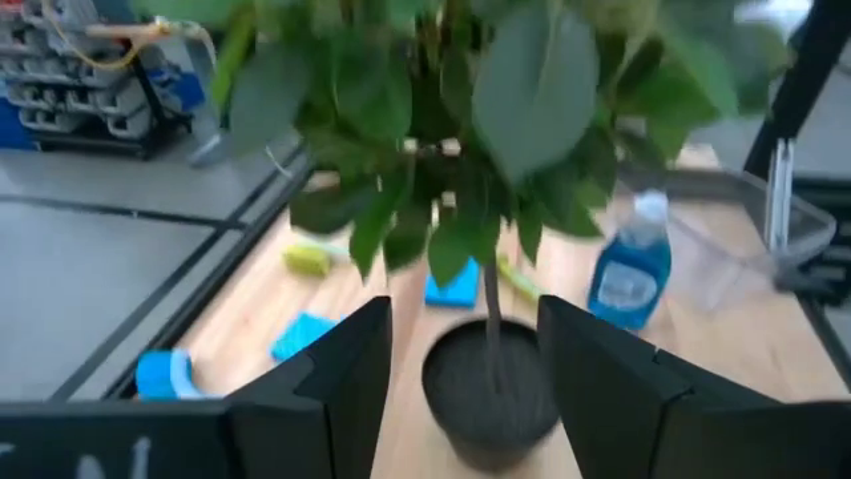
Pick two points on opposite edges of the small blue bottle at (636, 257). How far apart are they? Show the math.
Real size ≈ 6.9 cm
Opposite edges: (609, 245), (669, 273)
Apparent size = √((669 - 609)² + (273 - 245)²) = 66 px
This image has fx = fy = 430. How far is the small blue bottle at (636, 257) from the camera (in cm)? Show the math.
Depth = focal length · real size / apparent size = 430 · 6.9 / 66 = 45.0 cm
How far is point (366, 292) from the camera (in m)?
0.563
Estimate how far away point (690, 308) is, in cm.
51.4
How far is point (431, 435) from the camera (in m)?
0.412
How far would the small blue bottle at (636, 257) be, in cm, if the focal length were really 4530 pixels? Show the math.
Depth = focal length · real size / apparent size = 4530 · 6.9 / 66 = 473.6 cm
